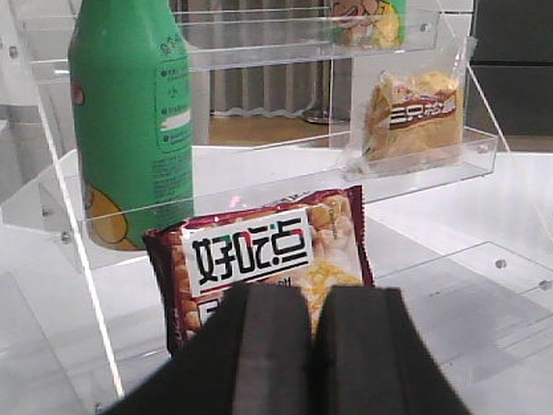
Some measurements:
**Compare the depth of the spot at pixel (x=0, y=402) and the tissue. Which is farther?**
Not in this picture.

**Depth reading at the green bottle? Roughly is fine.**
0.35 m.

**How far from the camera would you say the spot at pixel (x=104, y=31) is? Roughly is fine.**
0.35 m.

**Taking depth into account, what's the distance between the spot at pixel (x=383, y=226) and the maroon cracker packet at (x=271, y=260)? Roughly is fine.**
0.33 m.

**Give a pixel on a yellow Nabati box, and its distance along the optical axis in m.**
Not in the image.

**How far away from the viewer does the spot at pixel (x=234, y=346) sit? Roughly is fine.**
0.09 m.

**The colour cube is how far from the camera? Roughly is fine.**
Not in frame.

